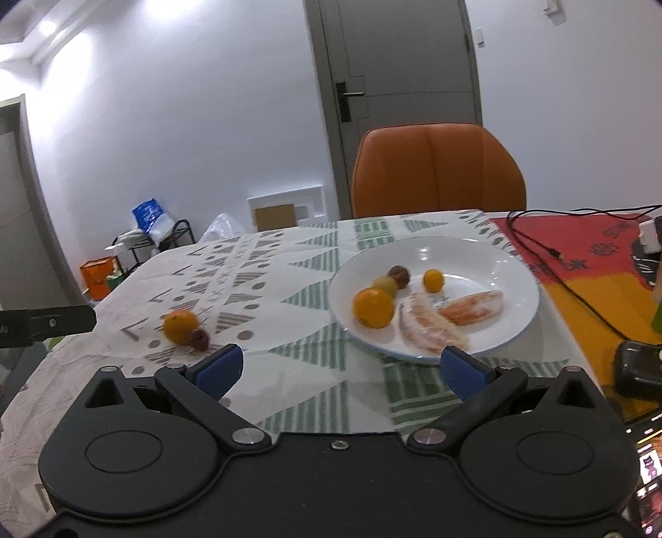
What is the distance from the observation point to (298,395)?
232mm

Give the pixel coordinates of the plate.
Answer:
[513, 327]

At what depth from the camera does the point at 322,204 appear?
1.75m

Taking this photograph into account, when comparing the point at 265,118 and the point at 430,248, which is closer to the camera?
the point at 430,248

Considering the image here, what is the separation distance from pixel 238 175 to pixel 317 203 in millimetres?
507

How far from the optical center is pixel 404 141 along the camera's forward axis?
2.448ft

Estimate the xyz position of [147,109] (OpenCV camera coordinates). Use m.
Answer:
(-1.235, -1.048, 1.490)

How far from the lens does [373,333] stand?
0.892ft

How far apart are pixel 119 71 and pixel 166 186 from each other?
95.7cm

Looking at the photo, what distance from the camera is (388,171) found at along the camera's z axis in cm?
73.2

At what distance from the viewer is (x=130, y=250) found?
1847 mm

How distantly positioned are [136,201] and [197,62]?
1045 millimetres

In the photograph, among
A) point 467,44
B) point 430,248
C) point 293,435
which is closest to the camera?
point 293,435

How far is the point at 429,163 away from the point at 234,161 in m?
1.30

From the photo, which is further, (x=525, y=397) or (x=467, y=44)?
(x=467, y=44)

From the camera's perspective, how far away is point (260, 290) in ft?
1.25

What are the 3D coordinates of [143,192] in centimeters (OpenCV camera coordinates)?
(-135.0, -55.5, 176.2)

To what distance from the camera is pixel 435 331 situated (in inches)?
9.51
